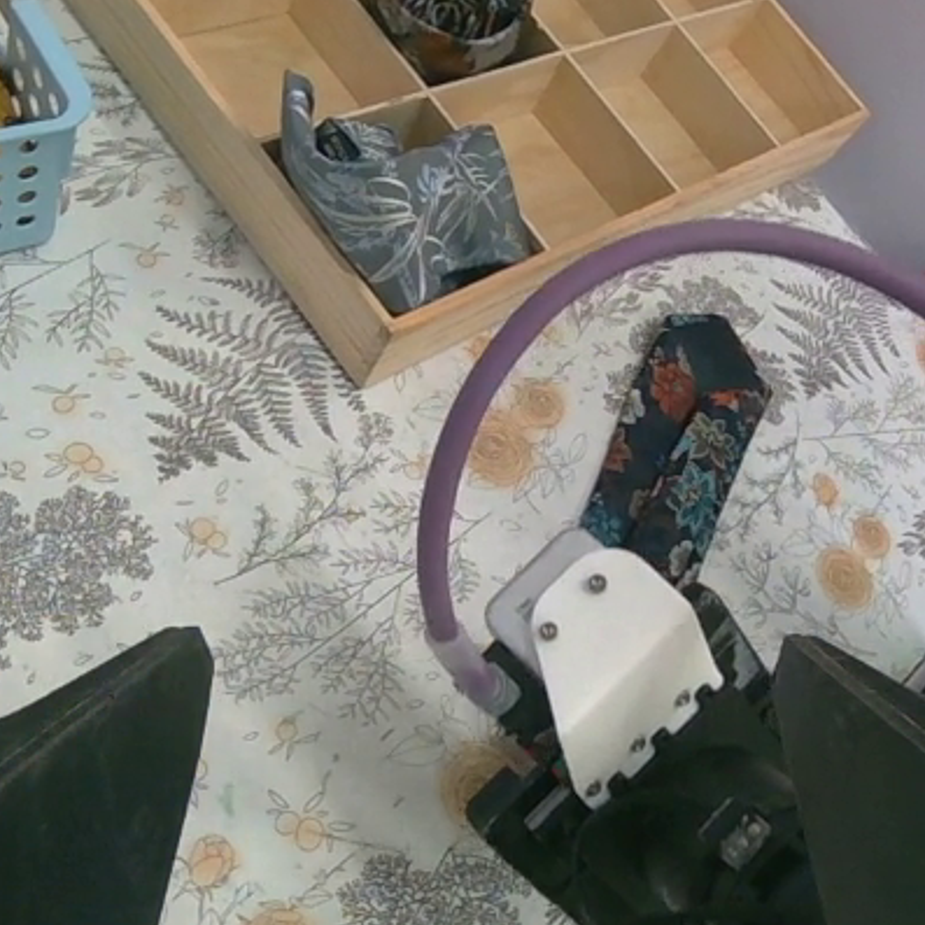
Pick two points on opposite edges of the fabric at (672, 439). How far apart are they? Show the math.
Physical size ≈ 7.0 cm
Opposite edges: (620, 418), (736, 466)
Size in pixels = √((736 − 620)² + (466 − 418)²) = 126 px
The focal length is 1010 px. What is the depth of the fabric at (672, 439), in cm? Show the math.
Depth = focal length × physical size ÷ size in pixels = 1010 × 7.0 ÷ 126 = 56.1 cm
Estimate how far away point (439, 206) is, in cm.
45.3
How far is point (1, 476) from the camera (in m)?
0.40
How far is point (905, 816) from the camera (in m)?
0.10
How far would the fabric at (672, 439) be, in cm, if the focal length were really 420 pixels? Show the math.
Depth = focal length × physical size ÷ size in pixels = 420 × 7.0 ÷ 126 = 23.3 cm
